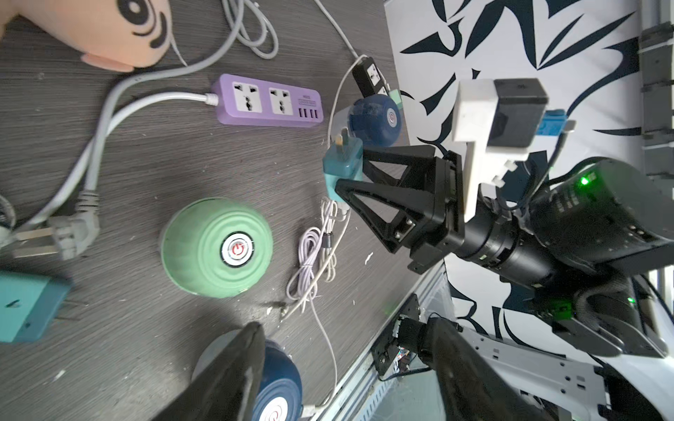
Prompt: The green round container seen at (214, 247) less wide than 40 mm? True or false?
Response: False

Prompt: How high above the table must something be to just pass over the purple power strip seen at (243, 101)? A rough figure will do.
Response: Its top is 32 mm up.

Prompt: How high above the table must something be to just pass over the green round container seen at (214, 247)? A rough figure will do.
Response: Its top is 113 mm up.

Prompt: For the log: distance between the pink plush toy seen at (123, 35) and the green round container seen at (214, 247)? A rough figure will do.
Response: About 174 mm apart.

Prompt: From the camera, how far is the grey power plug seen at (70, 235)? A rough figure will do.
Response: I'd say 188 mm.

